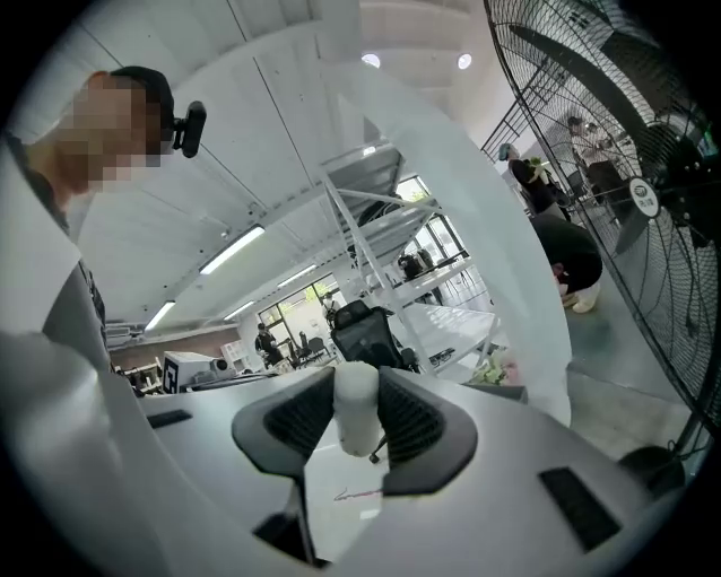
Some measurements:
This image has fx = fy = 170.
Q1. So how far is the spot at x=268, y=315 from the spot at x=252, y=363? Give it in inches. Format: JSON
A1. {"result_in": 67.3}

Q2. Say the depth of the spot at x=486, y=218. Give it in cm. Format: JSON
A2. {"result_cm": 56.3}

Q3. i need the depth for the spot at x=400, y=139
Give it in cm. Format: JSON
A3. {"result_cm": 72.4}

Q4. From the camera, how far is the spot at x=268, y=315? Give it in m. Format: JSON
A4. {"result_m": 5.024}

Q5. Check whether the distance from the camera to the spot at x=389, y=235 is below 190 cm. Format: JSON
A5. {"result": true}

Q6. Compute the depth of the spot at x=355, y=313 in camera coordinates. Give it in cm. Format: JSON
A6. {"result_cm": 149.1}

